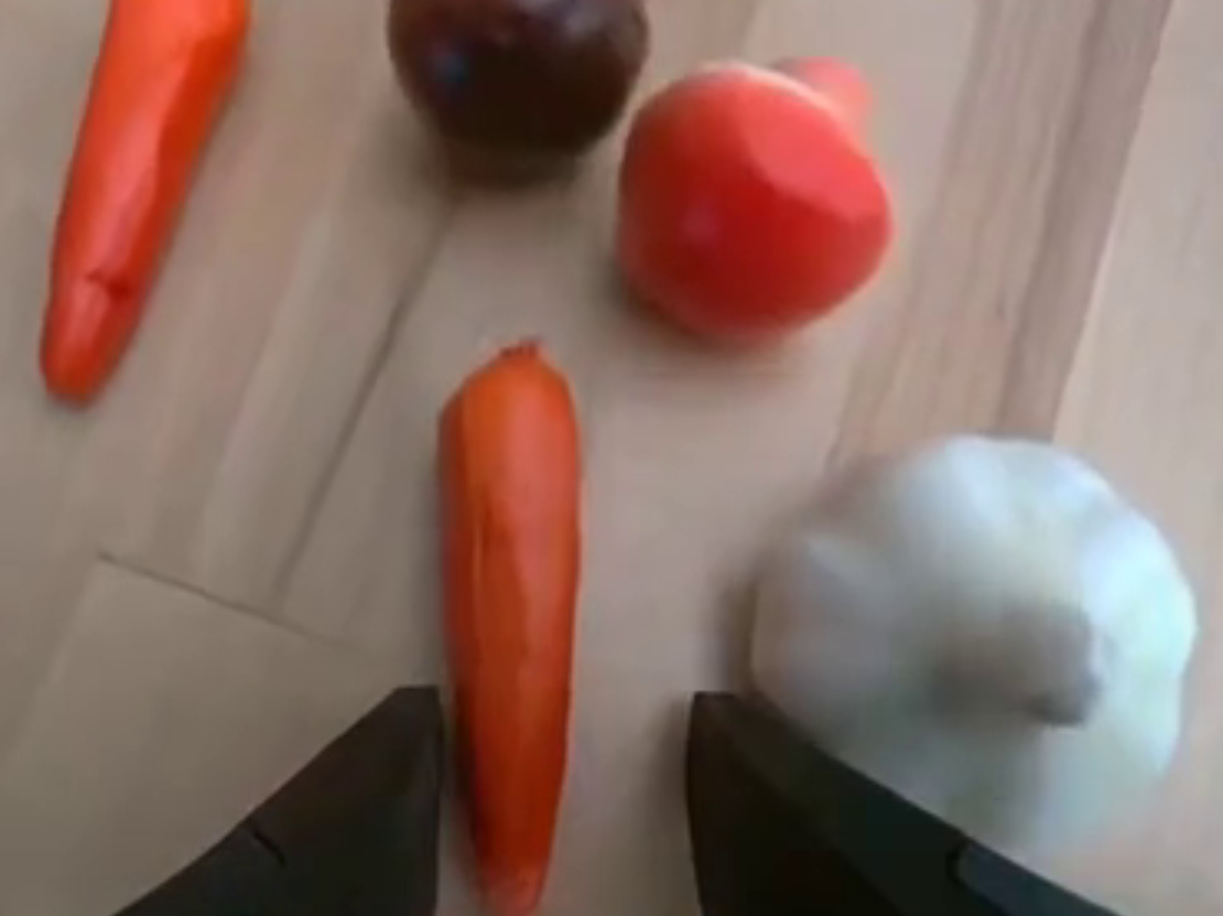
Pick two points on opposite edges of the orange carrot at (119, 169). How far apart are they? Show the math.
Physical size ≈ 1.2 cm
Edge pixels: (75, 158), (187, 186)
Size in pixels = √((187 - 75)² + (186 - 158)²) = 115 px
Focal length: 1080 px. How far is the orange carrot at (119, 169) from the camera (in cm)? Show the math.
Distance = focal length × physical size / size in pixels = 1080 × 1.2 / 115 = 11.3 cm
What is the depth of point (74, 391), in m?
0.11
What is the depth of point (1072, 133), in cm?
12.1
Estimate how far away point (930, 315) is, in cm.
11.7
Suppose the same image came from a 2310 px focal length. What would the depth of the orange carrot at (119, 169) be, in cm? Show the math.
Distance = focal length × physical size / size in pixels = 2310 × 1.2 / 115 = 24.1 cm
